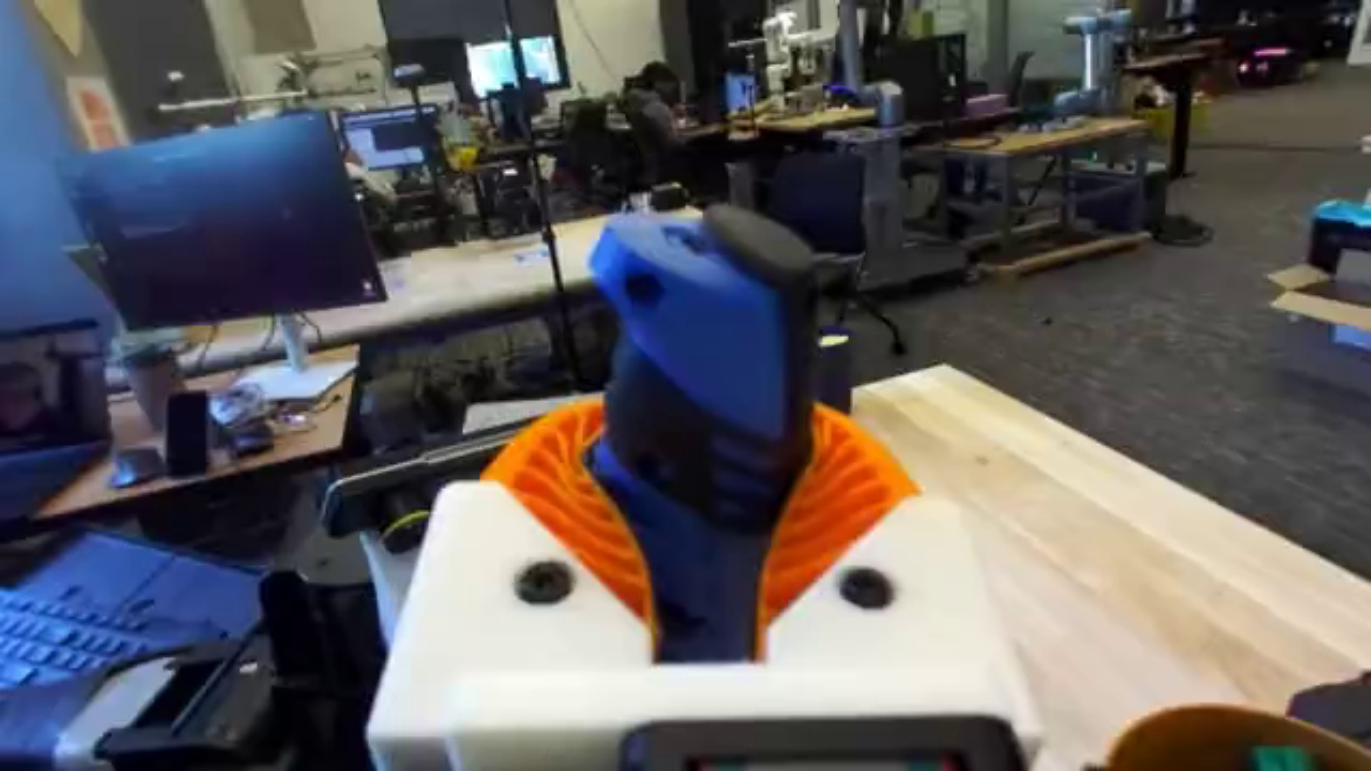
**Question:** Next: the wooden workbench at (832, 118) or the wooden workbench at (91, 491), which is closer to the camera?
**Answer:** The wooden workbench at (91, 491)

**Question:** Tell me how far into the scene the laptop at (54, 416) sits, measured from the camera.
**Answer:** 139.2 cm

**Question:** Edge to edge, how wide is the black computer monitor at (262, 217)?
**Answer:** 36.5 cm

